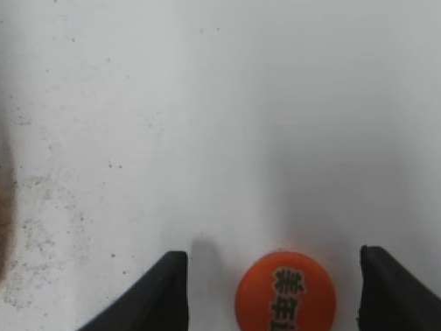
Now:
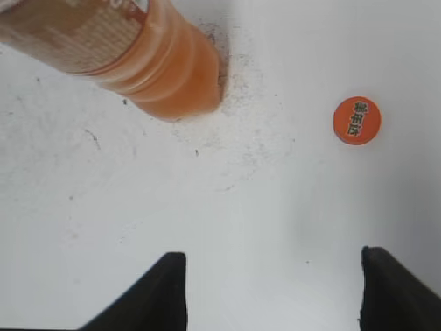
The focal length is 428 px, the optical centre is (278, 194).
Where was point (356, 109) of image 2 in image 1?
[280, 288]
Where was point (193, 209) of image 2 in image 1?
out of view
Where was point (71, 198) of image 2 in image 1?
out of view
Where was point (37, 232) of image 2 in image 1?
out of view
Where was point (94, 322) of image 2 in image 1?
on the gripper
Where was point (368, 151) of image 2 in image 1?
out of view
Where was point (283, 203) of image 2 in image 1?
out of view
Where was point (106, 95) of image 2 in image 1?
out of view
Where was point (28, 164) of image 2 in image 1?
out of view
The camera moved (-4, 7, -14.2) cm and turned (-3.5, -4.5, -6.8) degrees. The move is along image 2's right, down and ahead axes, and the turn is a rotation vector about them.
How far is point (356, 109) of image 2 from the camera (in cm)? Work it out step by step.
Match in image 1: (280, 288)
Lens distortion: small
With the camera's turn undone = (280, 288) rotated by (3.5, 4.5, 6.8) degrees = (304, 263)
Parallax in y = 263 - 109 = 154 px
Pixels from centre = 263 - 194 = 69 px
Depth = (focal length * move down - pixels from centre * move ahead) / parallax = (428 * 7 - 69 * (-14.2)) / 154 = (2996 - (-979.8)) / 154 = 3975.8 / 154 = 25.8 cm
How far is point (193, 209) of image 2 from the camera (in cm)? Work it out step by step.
Match in image 1: out of view, so can't triangulate
Depth: about 28.6 cm
